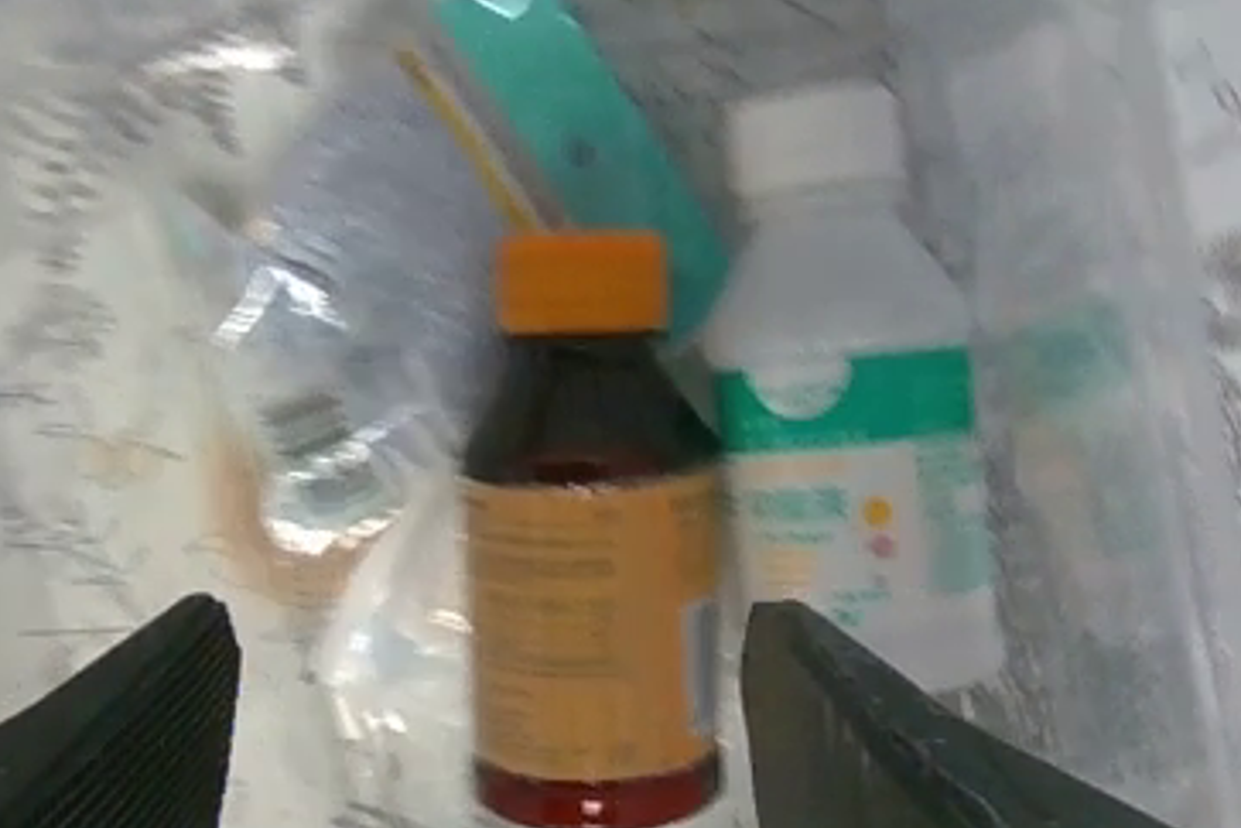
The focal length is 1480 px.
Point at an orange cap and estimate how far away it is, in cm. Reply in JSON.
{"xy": [586, 285], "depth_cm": 24.4}
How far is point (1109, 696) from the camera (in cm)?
29.3
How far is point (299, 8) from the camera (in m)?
0.278
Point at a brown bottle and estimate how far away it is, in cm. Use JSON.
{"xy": [596, 456], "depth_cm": 24.3}
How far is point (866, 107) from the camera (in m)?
0.244
